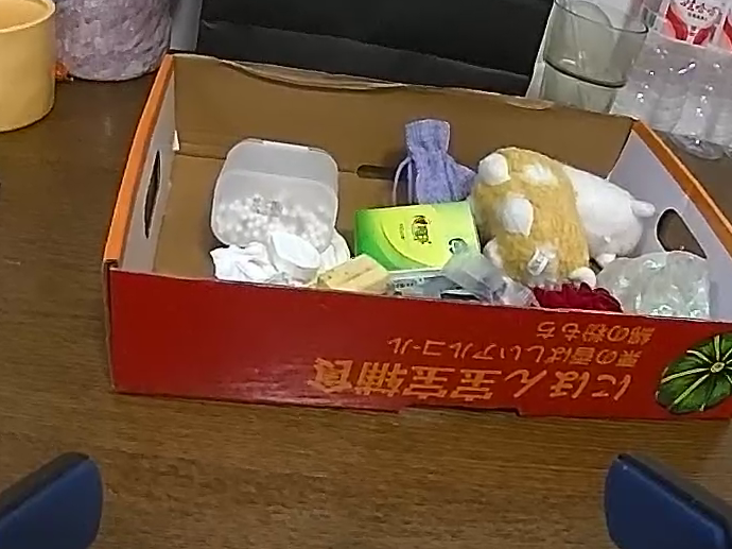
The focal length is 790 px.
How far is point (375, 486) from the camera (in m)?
0.326
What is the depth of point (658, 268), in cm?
40.4
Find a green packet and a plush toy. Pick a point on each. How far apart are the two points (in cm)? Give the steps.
Green packet: at (413, 234), depth ~ 42.9 cm
Plush toy: at (535, 218), depth ~ 42.0 cm
Offset across the image ~ 6.6 cm
Depth offset = 42.9 - 42.0 = 0.9 cm
Total distance = sqrt(offset across the image**2 + depth offset**2) = sqrt(6.6**2 + 0.9**2) = 6.7 cm
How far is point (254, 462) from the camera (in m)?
0.327
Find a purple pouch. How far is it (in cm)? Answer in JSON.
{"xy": [429, 159], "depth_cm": 49.0}
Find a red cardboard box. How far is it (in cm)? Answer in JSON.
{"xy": [445, 366], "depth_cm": 34.5}
